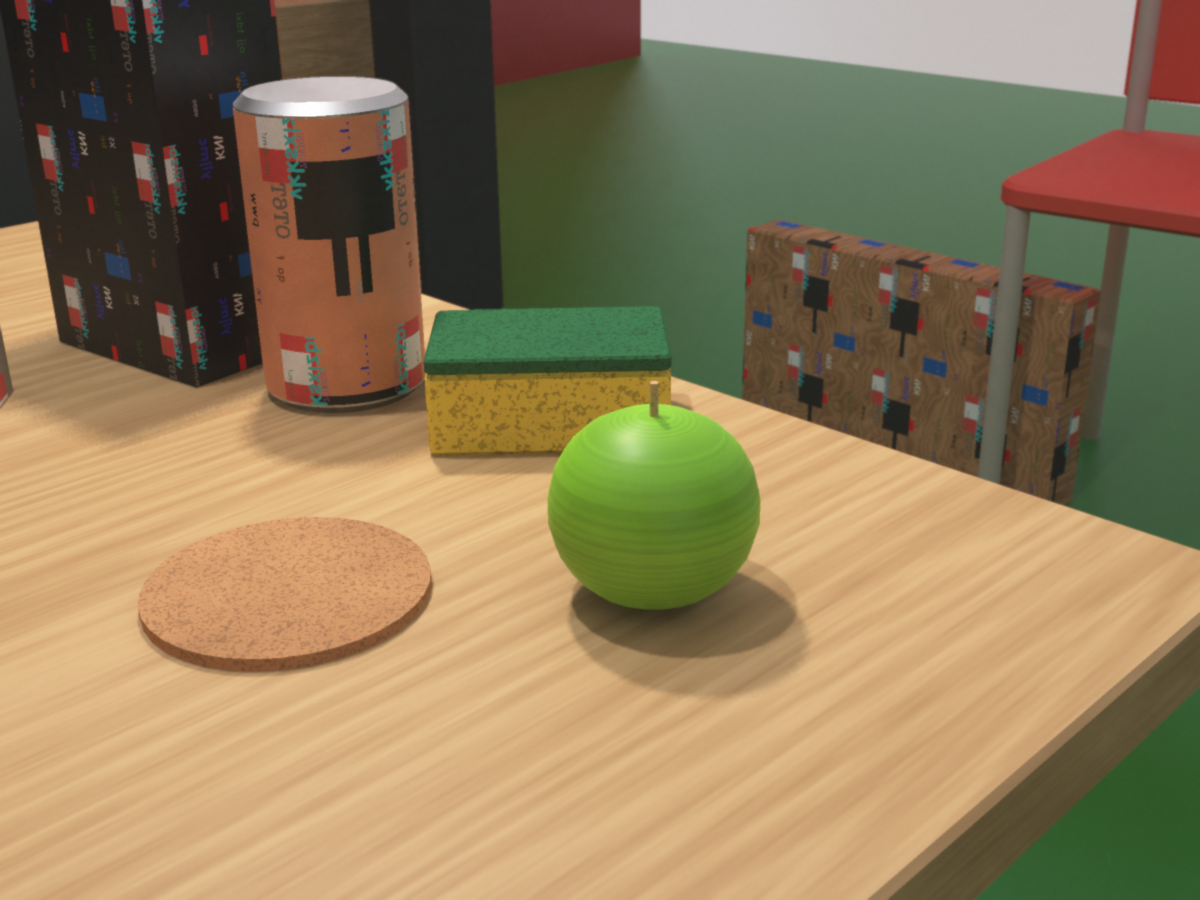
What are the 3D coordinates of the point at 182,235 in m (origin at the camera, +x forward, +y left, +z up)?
(0.561, 0.167, 0.086)

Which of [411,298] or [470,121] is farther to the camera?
[470,121]

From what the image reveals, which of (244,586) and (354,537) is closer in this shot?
(244,586)

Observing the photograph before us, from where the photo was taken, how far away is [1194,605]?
414 mm

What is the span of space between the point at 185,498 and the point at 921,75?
5.064 m

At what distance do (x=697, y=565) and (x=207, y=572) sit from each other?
0.505ft

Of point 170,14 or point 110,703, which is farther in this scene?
point 170,14

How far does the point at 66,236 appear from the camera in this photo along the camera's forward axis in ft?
1.989

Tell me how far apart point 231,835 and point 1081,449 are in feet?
6.319

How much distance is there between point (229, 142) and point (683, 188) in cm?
310.2

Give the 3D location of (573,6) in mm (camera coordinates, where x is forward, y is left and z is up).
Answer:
(5300, 100, 1680)

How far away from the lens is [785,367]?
210.4 cm

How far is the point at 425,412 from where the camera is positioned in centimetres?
55.8

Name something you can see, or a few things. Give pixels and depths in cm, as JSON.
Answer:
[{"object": "sponge", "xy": [538, 374], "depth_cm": 50.6}, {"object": "coaster", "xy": [284, 594], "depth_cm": 41.8}]

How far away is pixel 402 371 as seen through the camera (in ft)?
1.840

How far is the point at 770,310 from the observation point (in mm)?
2092

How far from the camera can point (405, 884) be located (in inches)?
12.13

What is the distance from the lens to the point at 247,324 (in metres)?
0.598
